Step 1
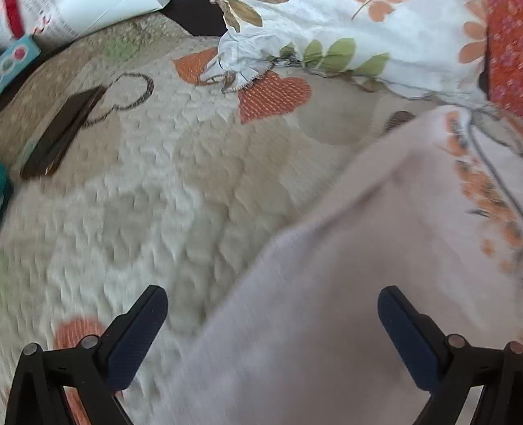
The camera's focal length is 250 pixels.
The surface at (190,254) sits 0.168 m from the camera.
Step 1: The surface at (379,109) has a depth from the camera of 0.243 m.
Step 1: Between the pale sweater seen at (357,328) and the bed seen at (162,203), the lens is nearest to the pale sweater.
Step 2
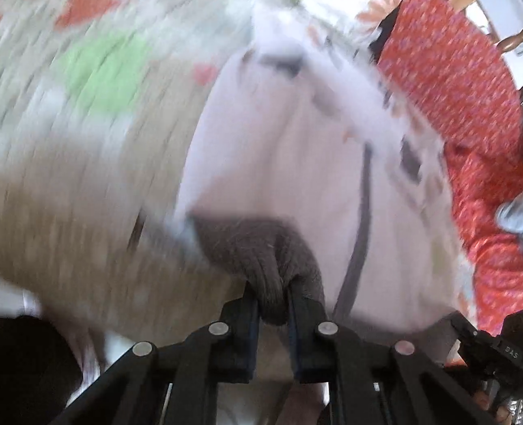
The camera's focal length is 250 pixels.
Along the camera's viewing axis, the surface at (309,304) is 0.093 m out.
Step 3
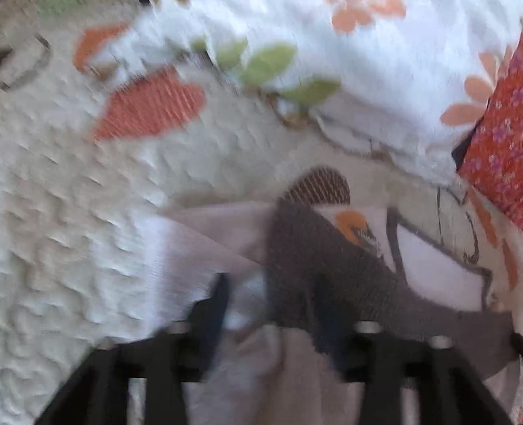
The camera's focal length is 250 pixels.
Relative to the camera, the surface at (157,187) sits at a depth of 0.150 m.
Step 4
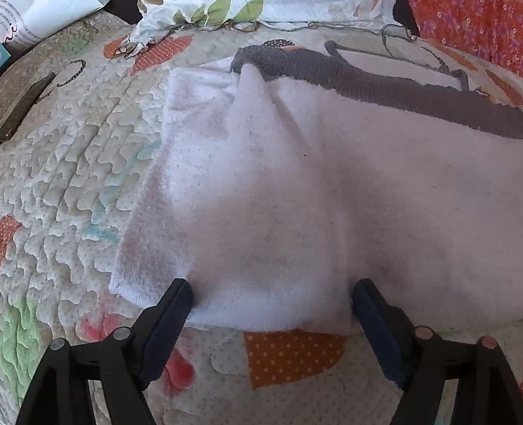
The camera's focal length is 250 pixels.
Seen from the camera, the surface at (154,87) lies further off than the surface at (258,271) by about 0.118 m.
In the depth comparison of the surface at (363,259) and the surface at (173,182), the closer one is the surface at (363,259).
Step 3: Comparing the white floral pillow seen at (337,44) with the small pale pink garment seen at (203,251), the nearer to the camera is the small pale pink garment.
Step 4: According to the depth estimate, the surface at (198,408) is 0.092 m from the camera.
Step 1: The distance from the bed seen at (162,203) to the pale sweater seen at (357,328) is 0.171 m.
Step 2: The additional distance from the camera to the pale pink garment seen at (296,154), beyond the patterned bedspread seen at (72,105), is 0.095 m.
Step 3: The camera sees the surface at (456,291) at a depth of 0.181 m.
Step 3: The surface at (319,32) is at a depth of 0.159 m.
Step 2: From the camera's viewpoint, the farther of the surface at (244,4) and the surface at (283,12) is the surface at (283,12).
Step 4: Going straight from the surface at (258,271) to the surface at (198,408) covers 0.078 m.
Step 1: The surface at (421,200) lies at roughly 0.186 m from the camera.
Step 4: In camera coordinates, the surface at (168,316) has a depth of 0.084 m.
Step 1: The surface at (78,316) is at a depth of 0.139 m.
